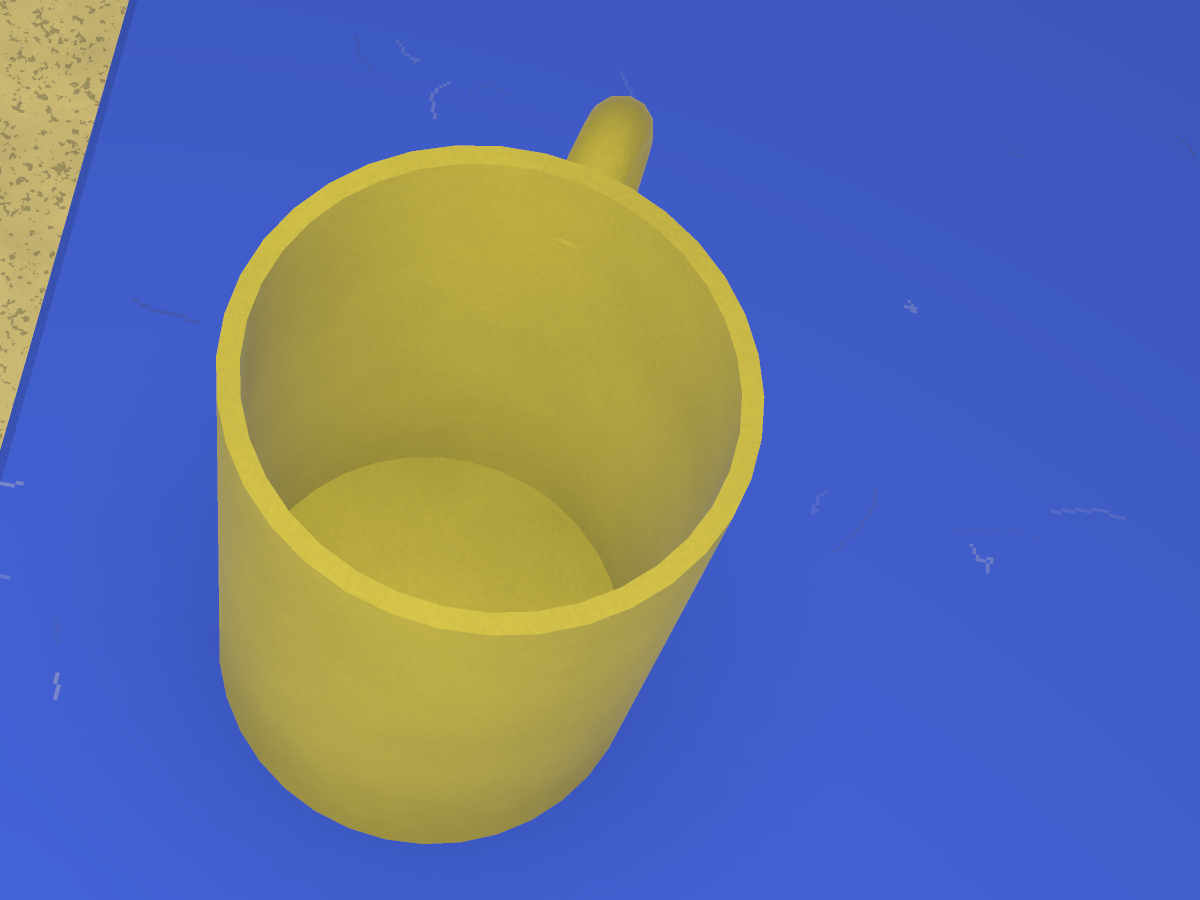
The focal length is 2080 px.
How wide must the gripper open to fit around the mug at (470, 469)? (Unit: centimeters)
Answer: 7.0
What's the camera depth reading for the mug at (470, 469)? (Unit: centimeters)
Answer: 36.7
